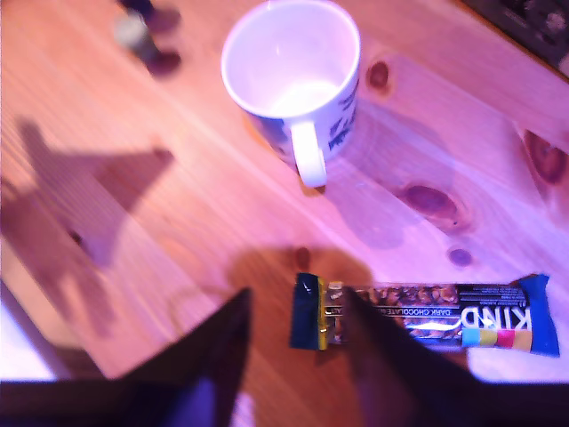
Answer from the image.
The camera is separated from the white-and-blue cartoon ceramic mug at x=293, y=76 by 30.8 centimetres.
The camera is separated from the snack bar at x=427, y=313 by 24.7 centimetres.
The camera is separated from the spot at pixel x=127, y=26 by 34.2 centimetres.
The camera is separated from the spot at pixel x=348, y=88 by 23.6 centimetres.
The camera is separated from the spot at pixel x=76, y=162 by 34.8 centimetres.
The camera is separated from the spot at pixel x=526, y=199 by 27.2 centimetres.
